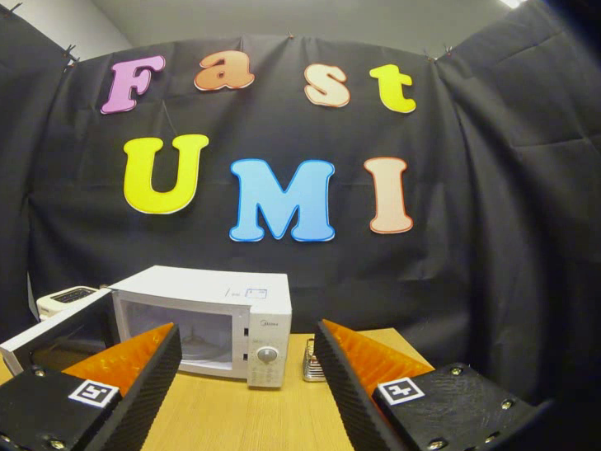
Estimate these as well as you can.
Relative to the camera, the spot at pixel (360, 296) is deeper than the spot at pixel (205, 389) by forty-two centimetres.
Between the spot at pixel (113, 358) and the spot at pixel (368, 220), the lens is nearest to the spot at pixel (113, 358).
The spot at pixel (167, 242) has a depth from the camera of seventy-nine centimetres.
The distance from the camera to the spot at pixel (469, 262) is eighty-three centimetres.
